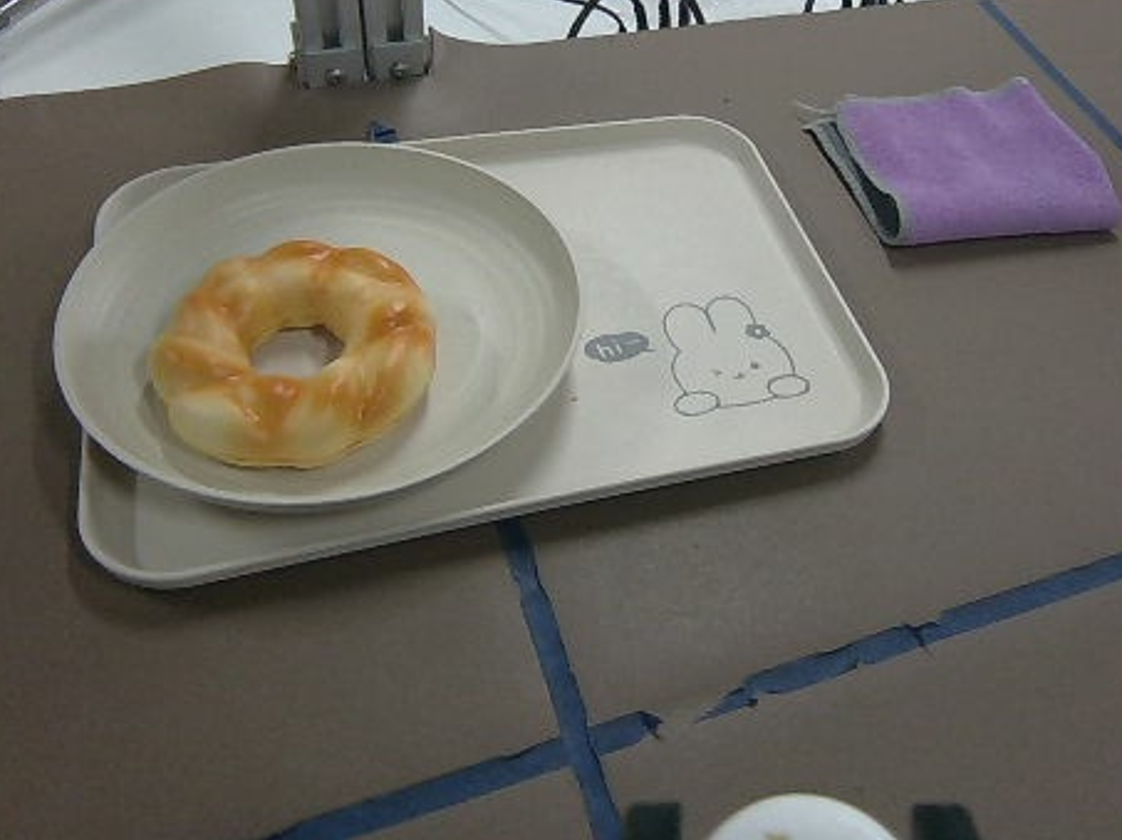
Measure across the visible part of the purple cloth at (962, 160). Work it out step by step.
True span ≈ 13.5 cm
Edge pixels: (841, 170), (1093, 151)
Span in pixels = √((1093 − 841)² + (170 − 151)²) = 253 px
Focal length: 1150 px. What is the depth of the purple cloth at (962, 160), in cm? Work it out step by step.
Distance from the camera = focal length × true span ÷ span in pixels = 1150 × 13.5 ÷ 253 = 61.4 cm
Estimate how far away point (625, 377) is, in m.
0.48
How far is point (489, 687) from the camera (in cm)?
37.8
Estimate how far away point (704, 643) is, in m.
0.40
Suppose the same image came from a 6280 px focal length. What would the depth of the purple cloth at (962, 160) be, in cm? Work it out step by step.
Distance from the camera = focal length × true span ÷ span in pixels = 6280 × 13.5 ÷ 253 = 335.1 cm
